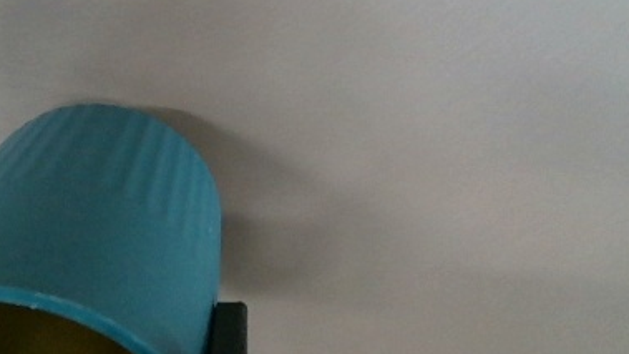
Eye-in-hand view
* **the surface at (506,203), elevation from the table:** 0.0 centimeters
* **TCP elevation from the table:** 5.1 centimeters
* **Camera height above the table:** 19.3 centimeters
